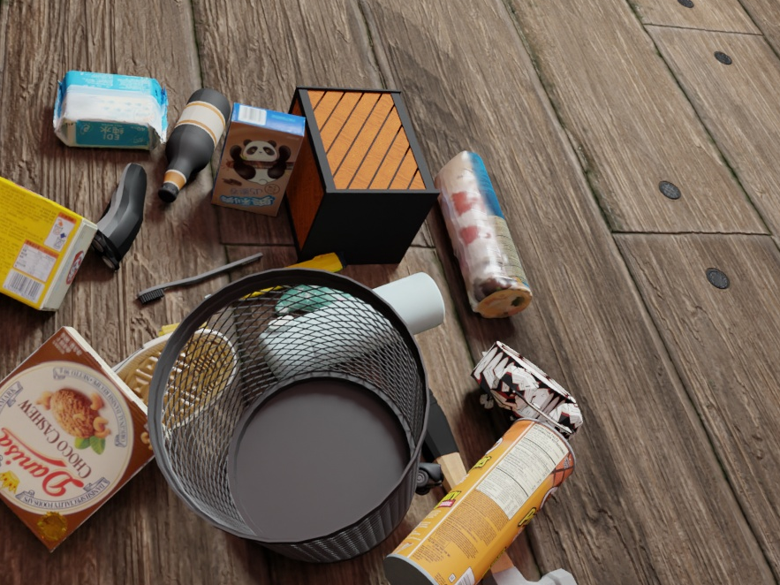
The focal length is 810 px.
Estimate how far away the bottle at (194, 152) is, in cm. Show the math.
Opposite edges: (219, 91), (163, 200)
Physical span parallel to the image plane ≈ 15.8 cm
Apparent span = sqrt((219 - 163)^2 + (200 - 91)^2) = 123 px
Distance = focal length * physical span / apparent span = 810 * 15.8 / 123 = 104.0 cm
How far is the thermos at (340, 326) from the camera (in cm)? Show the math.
Opposite edges: (260, 340), (442, 299)
Physical span parallel to the image plane ≈ 20.9 cm
Apparent span = sqrt((442 - 260)^2 + (340 - 299)^2) = 187 px
Distance = focal length * physical span / apparent span = 810 * 20.9 / 187 = 90.5 cm
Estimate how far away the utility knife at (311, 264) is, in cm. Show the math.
Opposite edges: (246, 294), (343, 264)
Physical span parallel to the image plane ≈ 12.1 cm
Apparent span = sqrt((343 - 246)^2 + (294 - 264)^2) = 102 px
Distance = focal length * physical span / apparent span = 810 * 12.1 / 102 = 96.1 cm
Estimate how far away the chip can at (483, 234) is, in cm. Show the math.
Opposite edges: (452, 157), (507, 316)
Physical span parallel to the image plane ≈ 22.1 cm
Apparent span = sqrt((507 - 452)^2 + (316 - 157)^2) = 168 px
Distance = focal length * physical span / apparent span = 810 * 22.1 / 168 = 106.6 cm
